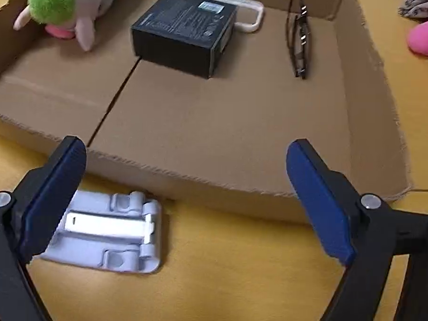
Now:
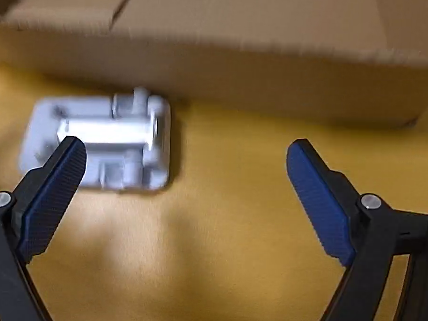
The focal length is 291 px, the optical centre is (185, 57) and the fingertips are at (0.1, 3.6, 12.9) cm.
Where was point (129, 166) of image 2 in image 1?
[128, 256]
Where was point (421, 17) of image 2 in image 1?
[382, 141]
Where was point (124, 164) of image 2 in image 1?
[124, 253]
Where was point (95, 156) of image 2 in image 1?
[98, 243]
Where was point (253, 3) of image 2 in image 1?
[236, 108]
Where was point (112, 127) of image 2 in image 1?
[114, 223]
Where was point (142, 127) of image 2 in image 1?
[139, 225]
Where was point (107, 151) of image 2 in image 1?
[108, 240]
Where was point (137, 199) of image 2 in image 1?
[133, 279]
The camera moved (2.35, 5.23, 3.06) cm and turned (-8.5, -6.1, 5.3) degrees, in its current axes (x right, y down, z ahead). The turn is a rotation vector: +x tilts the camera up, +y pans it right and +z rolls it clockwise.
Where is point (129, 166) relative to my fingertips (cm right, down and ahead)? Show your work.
Same point in image 1: (128, 256)
Lens distortion: too large to triangulate
Estimated depth: about 15.9 cm
Right of the camera: about -3.3 cm
Down from the camera: about 6.4 cm
From the fingertips = (right, down, depth) - fingertips = (-3.3, 6.4, 15.9) - (0.1, 3.6, 12.9) = (-3.4, 2.8, 3.0) cm
Would the fingertips close on that exact spot? no
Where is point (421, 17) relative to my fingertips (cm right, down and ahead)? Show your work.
Same point in image 1: (382, 141)
Lens distortion: too large to triangulate
Estimated depth: about 15.4 cm
Right of the camera: about 16.6 cm
Down from the camera: about -2.9 cm
From the fingertips = (right, down, depth) - fingertips = (16.6, -2.9, 15.4) - (0.1, 3.6, 12.9) = (16.5, -6.5, 2.5) cm
Would the fingertips close on that exact spot? no
